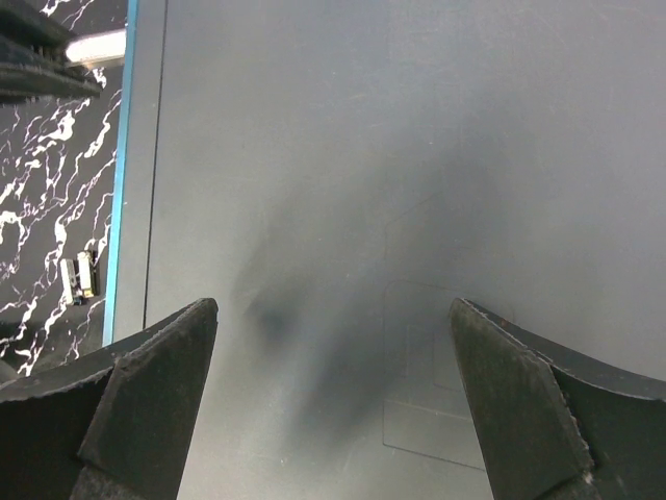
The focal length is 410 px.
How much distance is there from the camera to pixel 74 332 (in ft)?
1.669

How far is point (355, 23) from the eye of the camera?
17.1 cm

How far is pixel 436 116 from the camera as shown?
16.1 centimetres

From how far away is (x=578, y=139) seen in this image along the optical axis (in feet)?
0.494

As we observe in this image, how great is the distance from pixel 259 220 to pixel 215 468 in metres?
0.102

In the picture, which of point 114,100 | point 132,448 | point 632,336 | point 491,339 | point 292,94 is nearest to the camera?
point 132,448

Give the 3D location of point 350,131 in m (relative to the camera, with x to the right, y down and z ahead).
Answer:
(0.005, -0.050, 0.167)

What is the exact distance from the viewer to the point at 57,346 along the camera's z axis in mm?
510

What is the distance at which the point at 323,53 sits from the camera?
0.567 ft

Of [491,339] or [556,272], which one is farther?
[556,272]

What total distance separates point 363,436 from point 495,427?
60 millimetres

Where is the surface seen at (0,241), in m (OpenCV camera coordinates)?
(-0.446, -0.018, 0.533)

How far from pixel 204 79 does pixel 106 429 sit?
154mm

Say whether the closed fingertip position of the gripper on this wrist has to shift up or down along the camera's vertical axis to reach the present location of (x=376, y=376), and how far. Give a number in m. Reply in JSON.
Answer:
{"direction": "down", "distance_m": 0.027}

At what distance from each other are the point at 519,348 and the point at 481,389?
1.16 inches

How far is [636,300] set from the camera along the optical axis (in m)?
0.141

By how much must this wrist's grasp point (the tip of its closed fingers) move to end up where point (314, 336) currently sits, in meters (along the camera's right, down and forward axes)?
(-0.007, 0.013, 0.012)

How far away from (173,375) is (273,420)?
0.211ft

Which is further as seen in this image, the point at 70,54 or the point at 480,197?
the point at 70,54

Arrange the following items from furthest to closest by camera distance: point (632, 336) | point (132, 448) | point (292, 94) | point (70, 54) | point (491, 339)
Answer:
point (70, 54)
point (292, 94)
point (632, 336)
point (491, 339)
point (132, 448)

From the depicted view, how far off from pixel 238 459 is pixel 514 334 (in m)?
0.120

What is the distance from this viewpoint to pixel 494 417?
110 mm

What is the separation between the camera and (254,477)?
160mm

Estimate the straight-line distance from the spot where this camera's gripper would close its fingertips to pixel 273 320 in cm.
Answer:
3.0

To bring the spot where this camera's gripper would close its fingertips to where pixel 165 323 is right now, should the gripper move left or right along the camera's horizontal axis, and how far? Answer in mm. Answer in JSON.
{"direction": "left", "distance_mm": 47}

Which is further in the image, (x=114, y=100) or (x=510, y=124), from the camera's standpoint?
(x=114, y=100)

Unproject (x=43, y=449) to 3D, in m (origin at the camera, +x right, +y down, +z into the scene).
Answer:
(-0.045, 0.030, 0.061)
